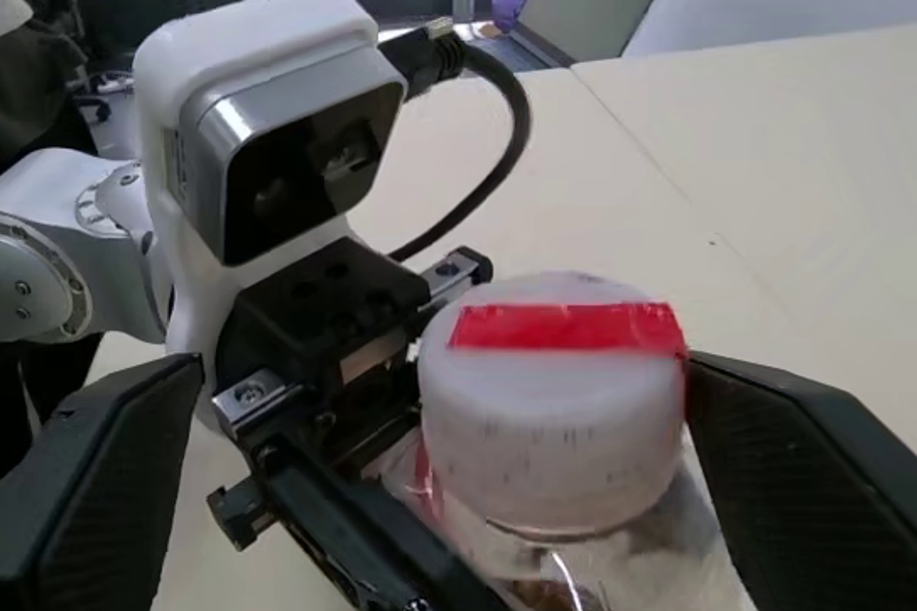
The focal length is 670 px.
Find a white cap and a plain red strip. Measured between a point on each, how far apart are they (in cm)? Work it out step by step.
White cap: at (556, 441), depth ≈ 9.1 cm
Plain red strip: at (627, 326), depth ≈ 9.9 cm
Gap in the image plane ≈ 2.0 cm
Depth gap = 9.9 − 9.1 = 0.8 cm
Total distance = √(gap in the image plane² + depth gap²) = √(2.0² + 0.8²) = 2.2 cm
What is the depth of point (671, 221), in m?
0.43
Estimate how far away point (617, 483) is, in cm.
9.4
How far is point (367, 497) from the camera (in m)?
0.12
